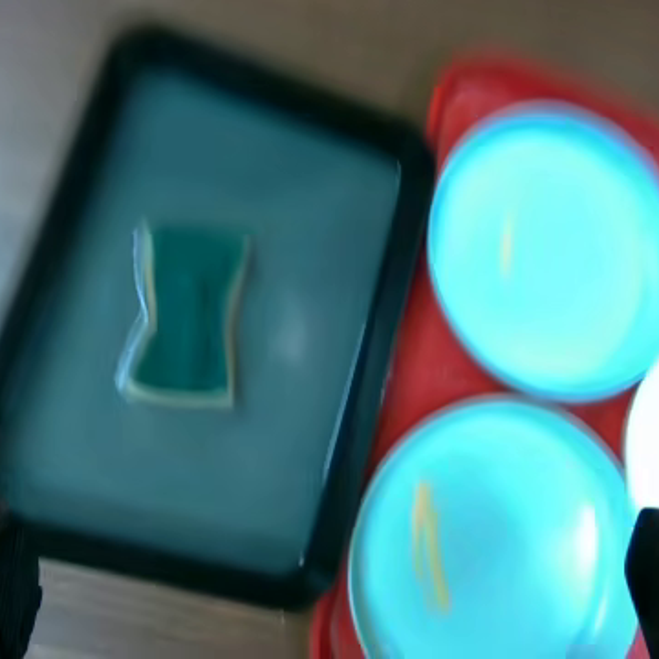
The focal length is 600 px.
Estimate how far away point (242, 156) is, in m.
0.35
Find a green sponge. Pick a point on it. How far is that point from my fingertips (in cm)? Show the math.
Where the fingertips would meet: at (326, 541), depth: about 9.5 cm
Green sponge: at (191, 257), depth: about 30.5 cm
Ahead = object depth - fingertip depth = 30.5 - 9.5 = 21.0 cm
Right of the fingertips: about -7.2 cm
Down from the fingertips: about -7.2 cm
Total distance = sqrt(ahead^2 + right^2 + down^2) = sqrt(21.0^2 + (-7.2)^2 + (-7.2)^2) = 23.3 cm
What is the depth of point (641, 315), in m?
0.40
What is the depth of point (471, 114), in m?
0.39
